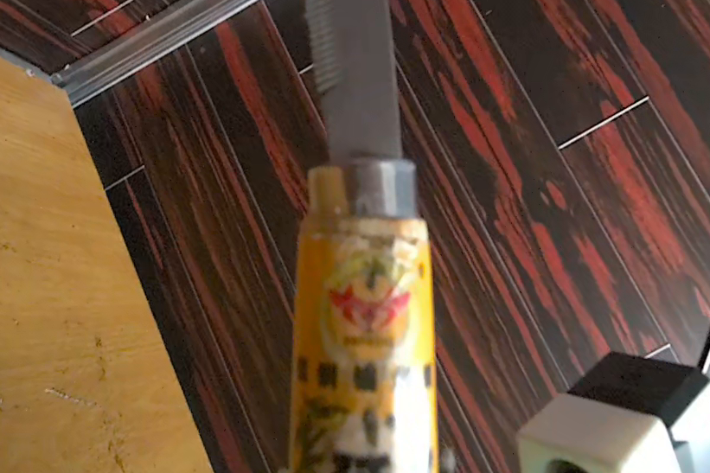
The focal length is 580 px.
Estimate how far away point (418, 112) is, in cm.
68.0
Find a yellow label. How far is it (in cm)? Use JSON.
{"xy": [365, 371], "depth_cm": 6.7}
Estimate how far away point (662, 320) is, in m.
0.610
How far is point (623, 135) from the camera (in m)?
0.643
